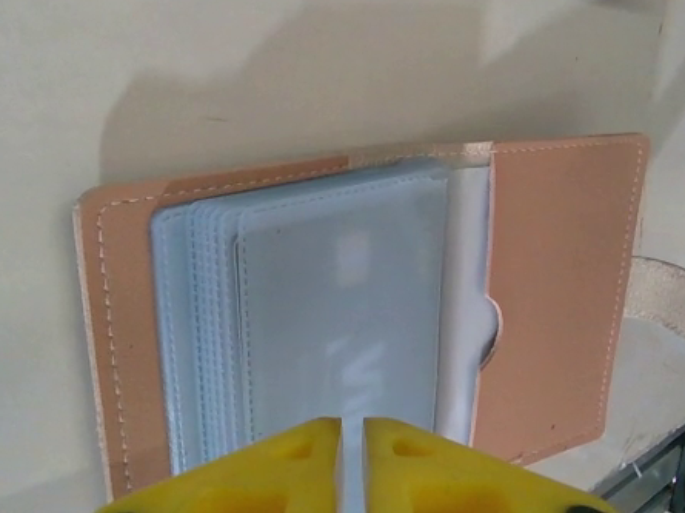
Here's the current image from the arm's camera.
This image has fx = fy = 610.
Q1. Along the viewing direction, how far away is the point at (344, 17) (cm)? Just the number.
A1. 12.6

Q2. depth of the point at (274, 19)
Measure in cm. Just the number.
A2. 11.6

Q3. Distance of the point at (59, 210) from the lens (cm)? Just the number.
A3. 10.2

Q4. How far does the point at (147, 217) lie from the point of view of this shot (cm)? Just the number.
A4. 10.6

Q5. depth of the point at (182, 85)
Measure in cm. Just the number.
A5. 10.9

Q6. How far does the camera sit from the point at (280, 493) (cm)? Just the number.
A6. 7.2

